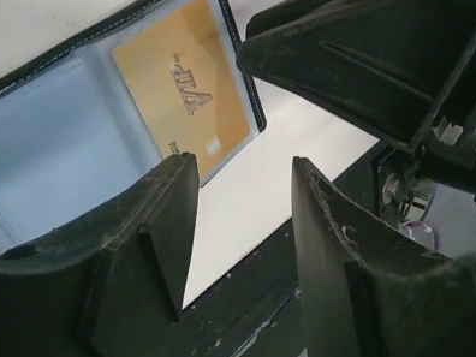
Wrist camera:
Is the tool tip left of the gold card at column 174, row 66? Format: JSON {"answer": false}
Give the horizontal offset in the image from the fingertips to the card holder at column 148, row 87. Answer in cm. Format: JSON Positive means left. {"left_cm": 4.4}
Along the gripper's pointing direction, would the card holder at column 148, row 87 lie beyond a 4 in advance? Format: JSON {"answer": false}
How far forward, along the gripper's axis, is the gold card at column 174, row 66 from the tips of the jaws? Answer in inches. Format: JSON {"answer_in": 2.7}
